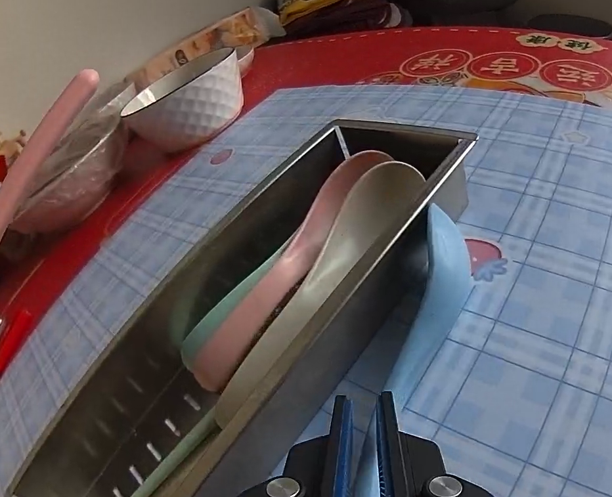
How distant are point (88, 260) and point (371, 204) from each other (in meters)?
0.287

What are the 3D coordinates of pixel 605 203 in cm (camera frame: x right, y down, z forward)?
(15.5, -3.1, 17.1)

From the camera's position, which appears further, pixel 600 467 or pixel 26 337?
pixel 26 337

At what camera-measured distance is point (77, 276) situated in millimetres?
337

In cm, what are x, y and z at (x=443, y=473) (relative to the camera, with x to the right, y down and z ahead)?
(2.9, 4.8, 7.4)

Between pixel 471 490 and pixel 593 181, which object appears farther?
pixel 593 181

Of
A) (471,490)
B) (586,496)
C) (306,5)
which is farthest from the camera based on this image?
(306,5)

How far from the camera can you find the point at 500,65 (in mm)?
329

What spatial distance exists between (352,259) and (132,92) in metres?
0.552

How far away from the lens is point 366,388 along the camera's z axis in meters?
0.153

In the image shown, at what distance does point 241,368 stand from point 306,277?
53 mm

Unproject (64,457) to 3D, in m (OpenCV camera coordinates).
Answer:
(-0.123, 0.094, 0.154)

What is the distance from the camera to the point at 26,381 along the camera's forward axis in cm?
26.2

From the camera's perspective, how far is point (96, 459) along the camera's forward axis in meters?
0.167

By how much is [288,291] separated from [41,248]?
16.96 inches

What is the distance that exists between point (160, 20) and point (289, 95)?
507 mm

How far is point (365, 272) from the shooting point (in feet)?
0.468

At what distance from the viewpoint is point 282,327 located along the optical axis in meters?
0.162

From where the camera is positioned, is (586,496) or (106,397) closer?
(586,496)

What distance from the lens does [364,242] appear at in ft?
0.607

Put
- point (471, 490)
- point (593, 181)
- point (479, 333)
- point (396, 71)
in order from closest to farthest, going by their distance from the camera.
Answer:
point (471, 490), point (479, 333), point (593, 181), point (396, 71)

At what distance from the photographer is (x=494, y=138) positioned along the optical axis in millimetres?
243

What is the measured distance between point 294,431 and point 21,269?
478 millimetres
